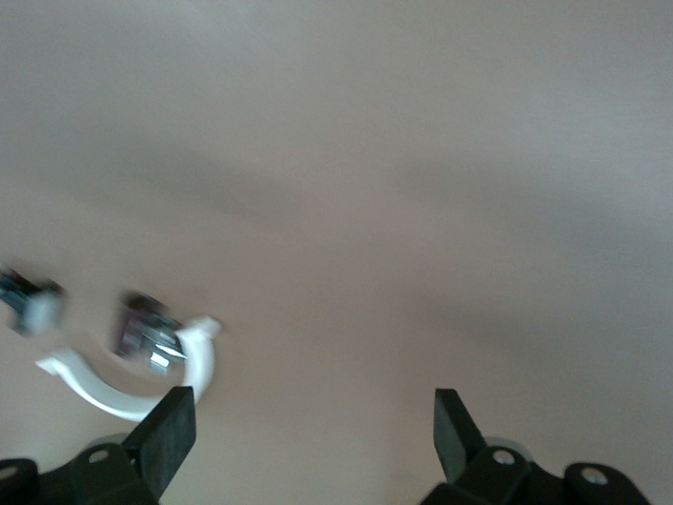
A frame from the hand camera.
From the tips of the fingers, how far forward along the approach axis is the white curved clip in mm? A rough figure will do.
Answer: 256 millimeters along the approach axis.
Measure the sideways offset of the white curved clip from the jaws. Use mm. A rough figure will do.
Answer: For the white curved clip: 278 millimeters left.
